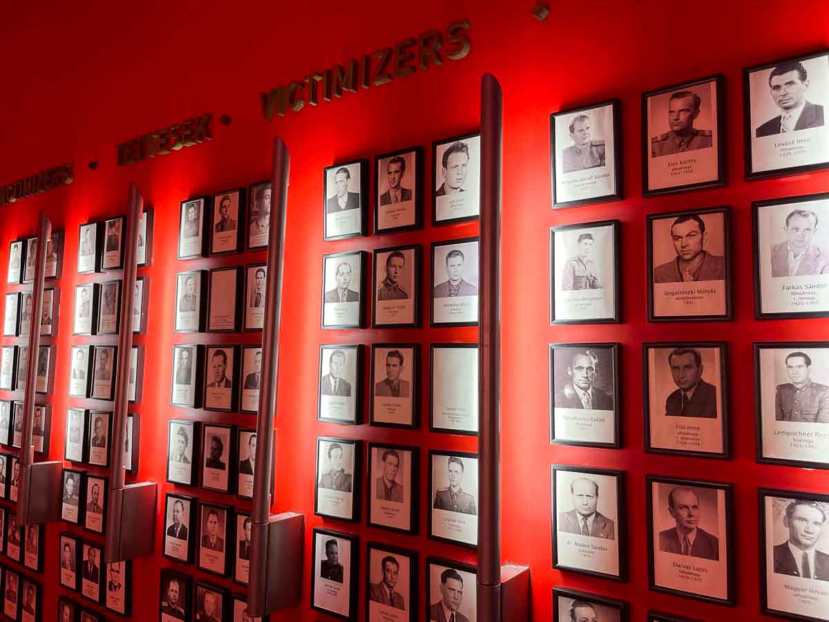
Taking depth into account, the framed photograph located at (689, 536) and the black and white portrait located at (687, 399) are 0.34 m apart.
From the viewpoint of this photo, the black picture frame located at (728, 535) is 2.18 m away.
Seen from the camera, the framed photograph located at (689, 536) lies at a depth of 2.22 m.
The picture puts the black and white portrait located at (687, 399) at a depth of 2.24 m.
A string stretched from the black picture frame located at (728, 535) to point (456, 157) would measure 1.28 m.
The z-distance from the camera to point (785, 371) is 2.12 m.
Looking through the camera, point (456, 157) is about 2.68 m away.
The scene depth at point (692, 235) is 2.25 m.
